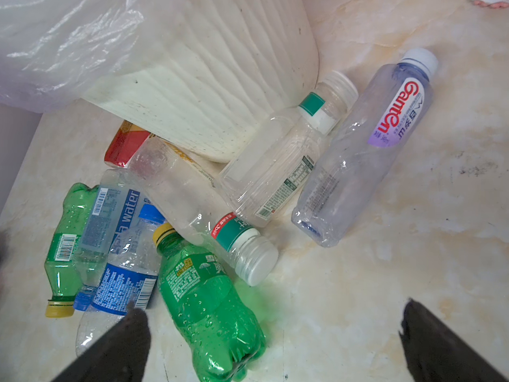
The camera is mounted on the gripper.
After mirroring the image horizontally, which of the two has the smaller x coordinate, the yellow cap at (60, 309) or the green bottle at (217, 324)? the green bottle
Would nudging the green bottle at (217, 324) leftward in the camera's view give it more room from the yellow cap at (60, 309)? no
If the camera may only move in a straight line, which of the yellow cap at (60, 309) or the green bottle at (217, 324) is the longer trip to bump? the yellow cap
With only the camera's flash lighting them and equally reflective surfaces, which should I tell someone will look dimmer, the green bottle at (217, 324) or the yellow cap at (60, 309)? the yellow cap
